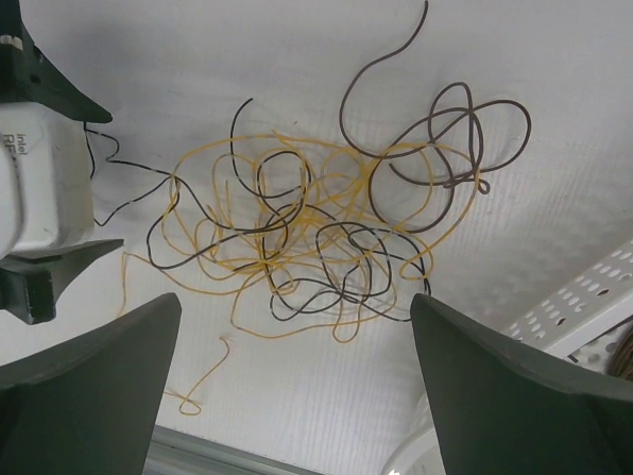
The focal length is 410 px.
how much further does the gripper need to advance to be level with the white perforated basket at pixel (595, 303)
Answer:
Estimated 23mm.
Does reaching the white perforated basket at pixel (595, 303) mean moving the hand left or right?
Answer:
Right, that's it.
